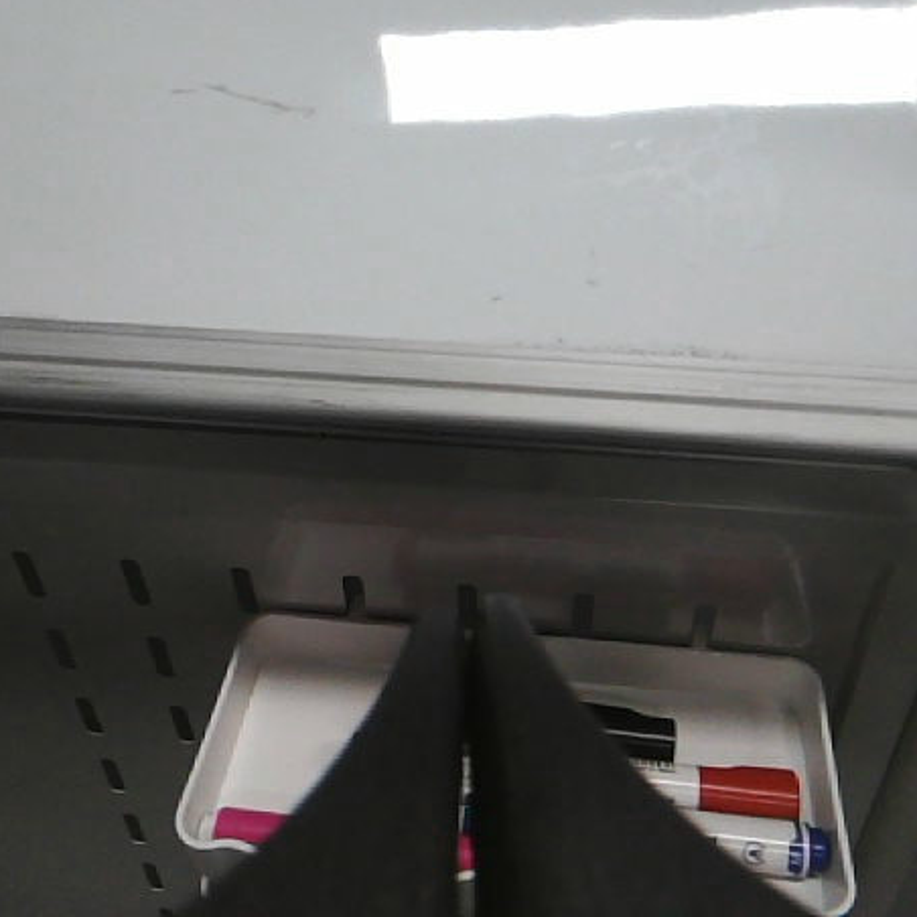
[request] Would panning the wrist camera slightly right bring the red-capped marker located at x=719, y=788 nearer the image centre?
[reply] yes
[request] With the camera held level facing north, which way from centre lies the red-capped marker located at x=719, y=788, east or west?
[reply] east
